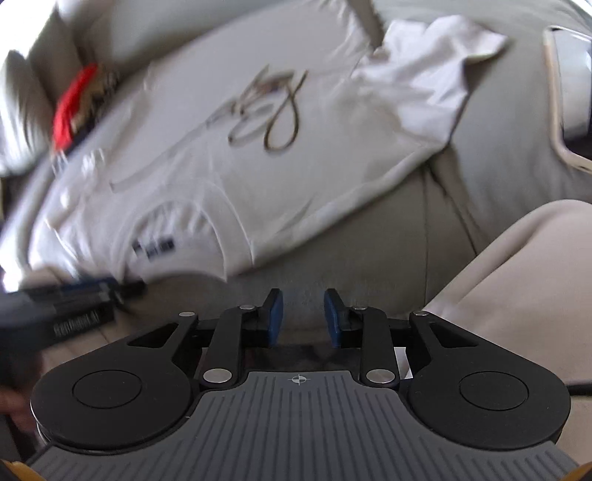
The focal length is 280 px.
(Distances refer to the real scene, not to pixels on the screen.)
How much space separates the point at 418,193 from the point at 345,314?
0.116m

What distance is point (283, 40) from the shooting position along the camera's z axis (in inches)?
13.21

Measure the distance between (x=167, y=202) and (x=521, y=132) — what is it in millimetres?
287

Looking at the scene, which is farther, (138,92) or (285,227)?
(138,92)

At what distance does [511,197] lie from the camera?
0.144 metres

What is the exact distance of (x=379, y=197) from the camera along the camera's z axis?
0.170 meters

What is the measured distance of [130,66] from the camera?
0.597m

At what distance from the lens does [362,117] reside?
0.199 m

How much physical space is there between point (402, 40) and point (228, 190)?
0.256m

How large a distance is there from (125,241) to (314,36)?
0.354m

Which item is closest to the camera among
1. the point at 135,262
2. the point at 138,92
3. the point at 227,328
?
the point at 227,328

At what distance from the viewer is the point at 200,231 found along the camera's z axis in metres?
0.190

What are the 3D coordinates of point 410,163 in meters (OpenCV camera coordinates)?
(0.073, -0.048, 0.172)

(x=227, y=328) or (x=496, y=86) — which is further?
(x=496, y=86)

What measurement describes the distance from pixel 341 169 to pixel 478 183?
9.8 centimetres

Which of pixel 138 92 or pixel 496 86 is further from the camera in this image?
pixel 138 92

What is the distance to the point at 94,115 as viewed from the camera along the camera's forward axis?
1.648 ft

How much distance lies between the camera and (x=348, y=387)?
2.10 inches

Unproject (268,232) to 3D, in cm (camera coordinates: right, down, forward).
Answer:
(-2.2, -0.1, 17.5)

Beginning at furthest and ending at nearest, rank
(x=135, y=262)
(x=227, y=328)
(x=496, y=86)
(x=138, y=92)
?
(x=138, y=92), (x=135, y=262), (x=496, y=86), (x=227, y=328)

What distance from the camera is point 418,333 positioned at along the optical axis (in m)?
0.075

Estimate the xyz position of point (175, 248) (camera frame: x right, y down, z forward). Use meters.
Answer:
(-0.097, 0.010, 0.194)

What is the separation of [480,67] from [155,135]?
1.243 feet
